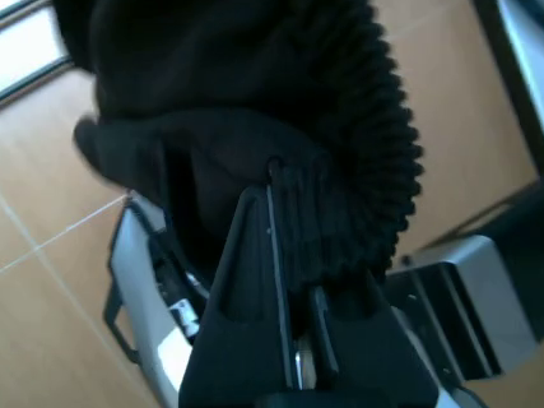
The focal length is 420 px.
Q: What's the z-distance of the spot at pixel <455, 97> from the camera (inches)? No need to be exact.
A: That's 59 inches.
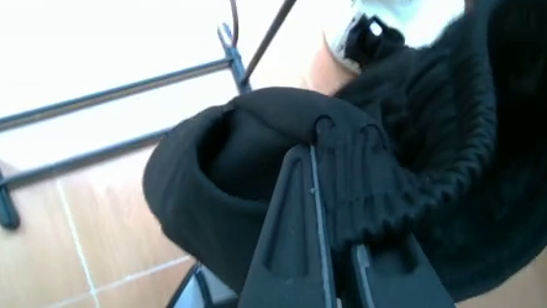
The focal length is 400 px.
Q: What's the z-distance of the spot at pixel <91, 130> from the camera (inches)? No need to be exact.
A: That's 46 inches.
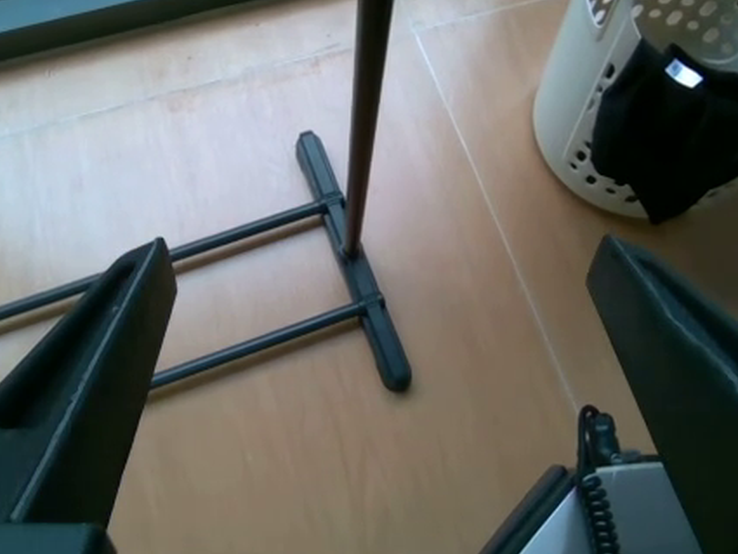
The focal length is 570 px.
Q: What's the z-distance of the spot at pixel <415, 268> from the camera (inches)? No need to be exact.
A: That's 33 inches.
